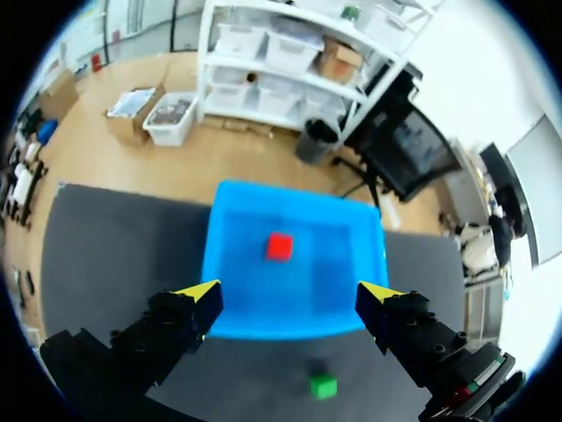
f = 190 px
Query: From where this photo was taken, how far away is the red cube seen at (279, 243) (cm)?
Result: About 23.3 cm.
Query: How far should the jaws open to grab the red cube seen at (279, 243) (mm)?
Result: Probably around 32 mm.
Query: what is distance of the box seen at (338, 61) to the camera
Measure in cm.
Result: I'd estimate 75.6 cm.
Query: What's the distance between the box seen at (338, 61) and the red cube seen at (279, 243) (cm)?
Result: They're about 108.4 cm apart.
